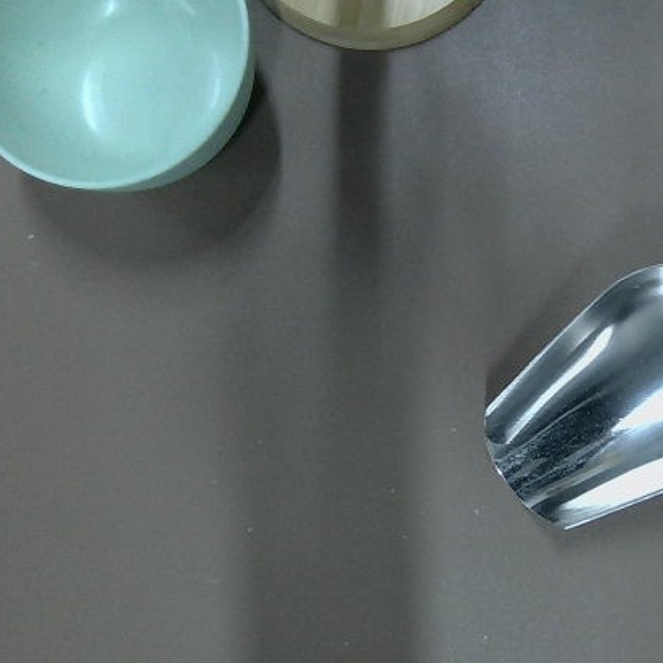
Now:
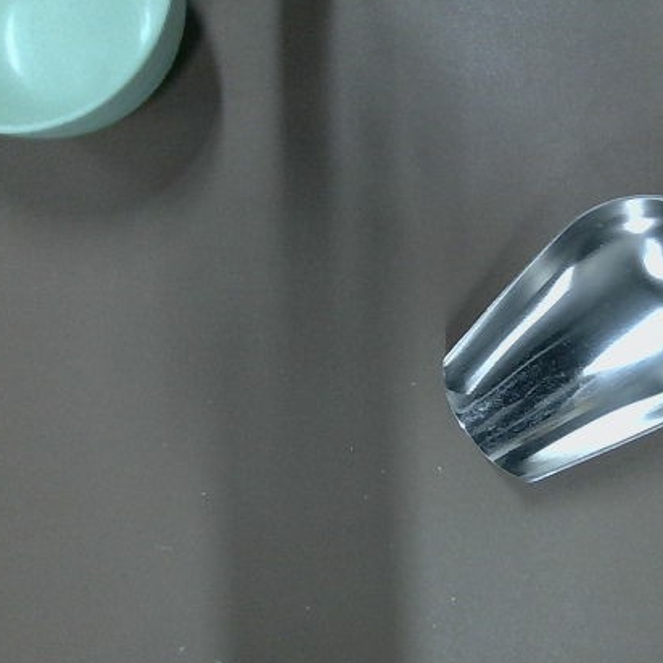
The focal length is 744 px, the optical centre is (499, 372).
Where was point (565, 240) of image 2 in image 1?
[605, 302]
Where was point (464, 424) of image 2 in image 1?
[501, 470]
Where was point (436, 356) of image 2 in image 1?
[477, 404]
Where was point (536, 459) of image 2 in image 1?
[570, 506]
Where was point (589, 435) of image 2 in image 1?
[622, 486]
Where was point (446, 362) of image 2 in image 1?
[488, 413]
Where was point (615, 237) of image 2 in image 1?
[652, 299]
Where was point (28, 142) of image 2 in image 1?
[95, 190]
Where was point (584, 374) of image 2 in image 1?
[619, 427]
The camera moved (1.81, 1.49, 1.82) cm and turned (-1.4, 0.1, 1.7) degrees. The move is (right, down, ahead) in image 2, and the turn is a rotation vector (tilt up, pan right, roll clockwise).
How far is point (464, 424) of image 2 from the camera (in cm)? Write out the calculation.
Match in image 1: (501, 470)
Lens distortion: small
With the camera's turn undone = (501, 470) rotated by (1.4, -0.1, -1.7) degrees = (502, 451)
Parallax in x = 502 - 464 = 38 px
Pixels from centre = 502 - 499 = 3 px
Depth = (focal length * move right - pixels from centre * move ahead) / parallax = (744 * 1.81 - 3 * 1.82) / 38 = (1346.64 - 5.46) / 38 = 1341.18 / 38 = 35.3 cm
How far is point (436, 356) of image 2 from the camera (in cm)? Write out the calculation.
Match in image 1: (477, 404)
Lens distortion: small
With the camera's turn undone = (477, 404) rotated by (1.4, -0.1, -1.7) degrees = (476, 386)
Parallax in x = 476 - 436 = 40 px
Pixels from centre = 476 - 499 = -23 px
Depth = (focal length * move right - pixels from centre * move ahead) / parallax = (744 * 1.81 - (-23) * 1.82) / 40 = (1346.64 - (-41.86)) / 40 = 1388.5 / 40 = 34.7 cm
